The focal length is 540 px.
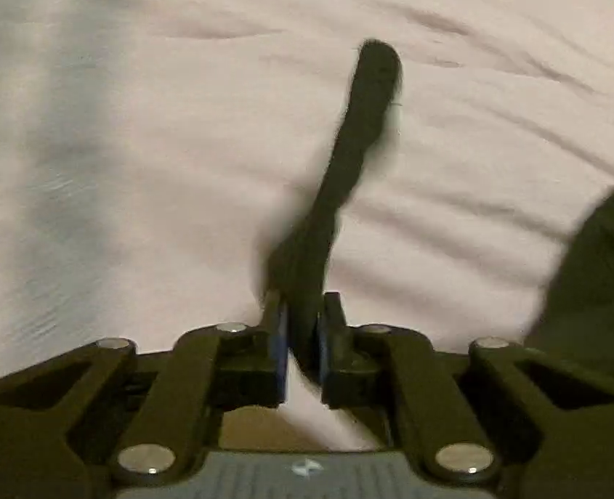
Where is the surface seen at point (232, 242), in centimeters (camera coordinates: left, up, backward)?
(4.5, 0.4, -32.8)

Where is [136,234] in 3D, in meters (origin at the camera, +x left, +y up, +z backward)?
(0.102, 0.007, -0.320)

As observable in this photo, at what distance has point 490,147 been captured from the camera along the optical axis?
41.6cm

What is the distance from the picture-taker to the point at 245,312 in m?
0.304

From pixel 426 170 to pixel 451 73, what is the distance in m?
0.136

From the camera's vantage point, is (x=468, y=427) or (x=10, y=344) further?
(x=10, y=344)

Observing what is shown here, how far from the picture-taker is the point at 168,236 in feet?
1.062

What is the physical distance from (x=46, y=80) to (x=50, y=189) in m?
0.107

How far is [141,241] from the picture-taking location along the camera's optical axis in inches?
12.50

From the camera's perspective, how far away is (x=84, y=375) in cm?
8.6

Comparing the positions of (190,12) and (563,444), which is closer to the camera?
(563,444)

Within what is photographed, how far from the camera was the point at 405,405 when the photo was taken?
0.261 ft

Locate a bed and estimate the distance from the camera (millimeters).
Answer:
(187, 57), 413 millimeters

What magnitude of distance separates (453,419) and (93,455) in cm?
5.3

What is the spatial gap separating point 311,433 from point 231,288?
0.096m

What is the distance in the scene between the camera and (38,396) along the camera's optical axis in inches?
3.25

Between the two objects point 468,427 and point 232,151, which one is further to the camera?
point 232,151

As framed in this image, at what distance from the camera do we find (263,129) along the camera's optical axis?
1.258 ft
